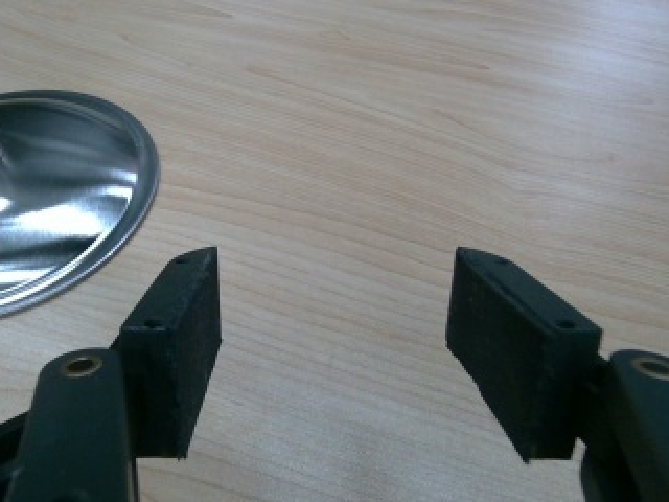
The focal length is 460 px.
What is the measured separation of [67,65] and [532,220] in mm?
276

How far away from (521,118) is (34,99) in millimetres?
272

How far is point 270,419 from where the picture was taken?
0.157m

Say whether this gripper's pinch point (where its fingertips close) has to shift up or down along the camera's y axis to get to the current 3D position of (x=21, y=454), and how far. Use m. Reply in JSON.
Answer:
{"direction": "down", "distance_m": 0.016}

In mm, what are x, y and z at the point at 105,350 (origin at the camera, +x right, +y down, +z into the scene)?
(-35, 15, 67)

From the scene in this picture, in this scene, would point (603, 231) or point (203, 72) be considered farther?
point (203, 72)

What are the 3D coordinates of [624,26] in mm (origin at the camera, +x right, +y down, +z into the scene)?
(205, -160, 340)

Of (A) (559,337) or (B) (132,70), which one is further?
(B) (132,70)

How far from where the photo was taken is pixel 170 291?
0.080m

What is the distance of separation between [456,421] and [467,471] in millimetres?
16

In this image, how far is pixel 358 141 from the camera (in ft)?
0.802

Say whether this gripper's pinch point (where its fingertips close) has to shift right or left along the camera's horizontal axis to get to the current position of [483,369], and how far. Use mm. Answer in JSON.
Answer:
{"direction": "right", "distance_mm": 30}

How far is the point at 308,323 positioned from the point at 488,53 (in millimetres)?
230

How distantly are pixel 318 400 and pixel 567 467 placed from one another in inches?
3.35

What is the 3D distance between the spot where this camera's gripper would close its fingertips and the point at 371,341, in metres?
0.073

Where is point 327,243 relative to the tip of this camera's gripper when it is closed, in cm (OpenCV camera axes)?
(-0.3, -1.0, 9.1)

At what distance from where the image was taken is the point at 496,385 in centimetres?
8.8

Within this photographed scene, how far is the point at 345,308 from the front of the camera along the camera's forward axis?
0.608ft

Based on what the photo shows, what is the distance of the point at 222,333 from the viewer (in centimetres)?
17.3

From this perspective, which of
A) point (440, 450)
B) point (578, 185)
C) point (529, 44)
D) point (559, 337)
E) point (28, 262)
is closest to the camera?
point (559, 337)

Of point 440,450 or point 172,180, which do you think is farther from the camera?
point 172,180

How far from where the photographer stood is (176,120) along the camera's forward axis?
243 millimetres

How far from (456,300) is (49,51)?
0.298m

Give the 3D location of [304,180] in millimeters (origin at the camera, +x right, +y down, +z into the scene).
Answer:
(-15, -35, 224)

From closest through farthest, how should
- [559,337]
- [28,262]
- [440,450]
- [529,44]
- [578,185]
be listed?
[559,337]
[440,450]
[28,262]
[578,185]
[529,44]

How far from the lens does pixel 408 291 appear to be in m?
0.193

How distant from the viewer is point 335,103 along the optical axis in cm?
26.2
